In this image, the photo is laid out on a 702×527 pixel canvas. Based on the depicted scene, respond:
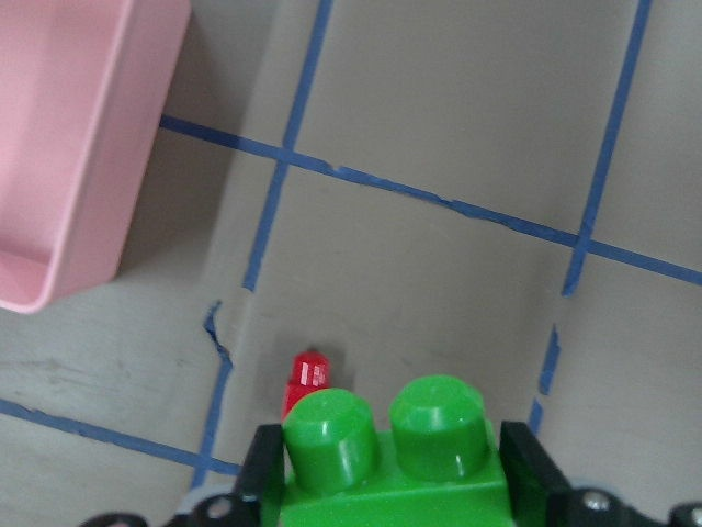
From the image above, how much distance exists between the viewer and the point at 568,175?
0.391m

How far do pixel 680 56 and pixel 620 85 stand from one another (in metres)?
0.053

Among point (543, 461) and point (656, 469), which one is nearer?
point (543, 461)

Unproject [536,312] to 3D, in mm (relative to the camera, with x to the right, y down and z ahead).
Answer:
(141, 37, 392)

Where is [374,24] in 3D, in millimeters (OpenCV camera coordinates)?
(16, -180, 385)

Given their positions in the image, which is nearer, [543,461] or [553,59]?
[543,461]

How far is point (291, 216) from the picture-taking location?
1.264ft

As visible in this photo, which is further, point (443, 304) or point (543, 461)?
point (443, 304)

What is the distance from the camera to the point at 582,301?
1.291 ft

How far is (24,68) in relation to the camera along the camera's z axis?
37.5cm

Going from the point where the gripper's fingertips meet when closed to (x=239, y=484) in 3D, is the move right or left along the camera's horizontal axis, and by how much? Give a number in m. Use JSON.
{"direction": "left", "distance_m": 0.038}

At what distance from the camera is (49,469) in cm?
38.4

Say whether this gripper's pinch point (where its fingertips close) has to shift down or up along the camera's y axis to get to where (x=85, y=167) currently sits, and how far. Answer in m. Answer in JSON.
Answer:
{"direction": "up", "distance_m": 0.110}

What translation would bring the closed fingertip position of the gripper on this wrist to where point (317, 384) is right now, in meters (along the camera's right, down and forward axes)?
(-0.037, 0.028, 0.201)

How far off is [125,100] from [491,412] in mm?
334

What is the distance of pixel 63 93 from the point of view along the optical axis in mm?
376

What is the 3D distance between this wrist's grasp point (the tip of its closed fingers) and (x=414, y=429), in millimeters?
31

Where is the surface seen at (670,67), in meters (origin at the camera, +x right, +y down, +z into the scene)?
(0.246, -0.152, 0.393)

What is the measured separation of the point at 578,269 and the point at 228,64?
30.8 cm

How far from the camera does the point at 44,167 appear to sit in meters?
0.377

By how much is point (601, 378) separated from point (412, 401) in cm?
31.6

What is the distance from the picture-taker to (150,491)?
38.6cm

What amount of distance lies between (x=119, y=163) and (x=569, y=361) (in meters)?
0.352

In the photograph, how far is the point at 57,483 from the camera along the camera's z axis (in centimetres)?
38.4

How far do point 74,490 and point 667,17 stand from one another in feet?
1.910
